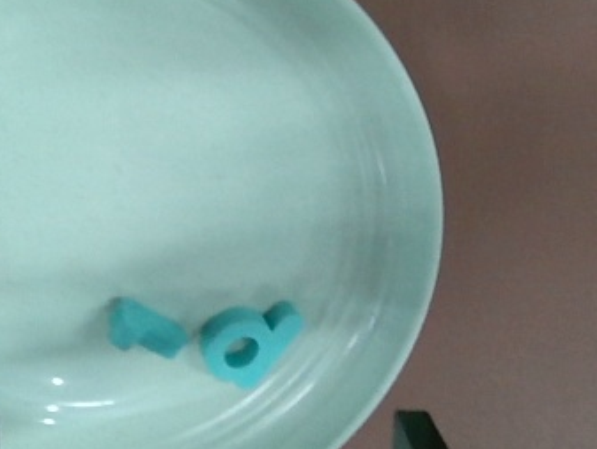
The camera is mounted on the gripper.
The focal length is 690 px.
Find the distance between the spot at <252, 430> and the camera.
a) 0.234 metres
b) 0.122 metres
a)
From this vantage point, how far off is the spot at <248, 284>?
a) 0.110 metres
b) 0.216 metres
b)
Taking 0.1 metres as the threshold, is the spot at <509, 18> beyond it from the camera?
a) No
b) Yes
b)
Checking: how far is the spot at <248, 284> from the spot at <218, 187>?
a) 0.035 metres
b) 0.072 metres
a)
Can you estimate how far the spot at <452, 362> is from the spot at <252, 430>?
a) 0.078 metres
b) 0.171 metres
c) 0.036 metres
a)
